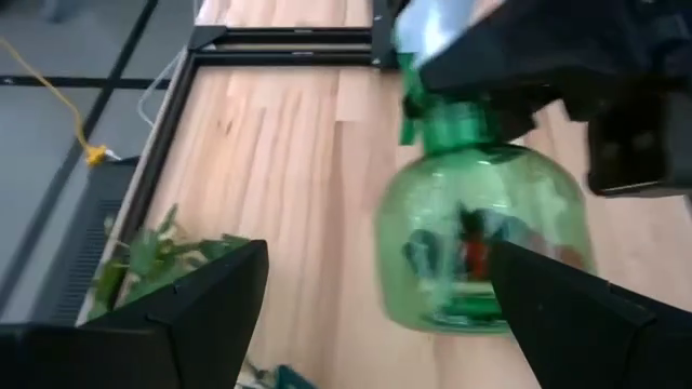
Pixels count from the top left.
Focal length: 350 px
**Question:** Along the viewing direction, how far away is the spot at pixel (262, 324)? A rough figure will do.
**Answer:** 413 mm

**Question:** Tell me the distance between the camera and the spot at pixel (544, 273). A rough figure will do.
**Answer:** 80 mm

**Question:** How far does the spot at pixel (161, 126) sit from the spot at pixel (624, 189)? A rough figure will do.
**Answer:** 565 mm

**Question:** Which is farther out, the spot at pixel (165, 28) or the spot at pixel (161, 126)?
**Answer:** The spot at pixel (165, 28)

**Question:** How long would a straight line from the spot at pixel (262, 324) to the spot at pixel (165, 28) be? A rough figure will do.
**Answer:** 2080 mm

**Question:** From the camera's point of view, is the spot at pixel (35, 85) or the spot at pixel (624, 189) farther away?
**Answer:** The spot at pixel (35, 85)

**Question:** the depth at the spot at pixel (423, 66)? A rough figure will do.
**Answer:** 152 mm

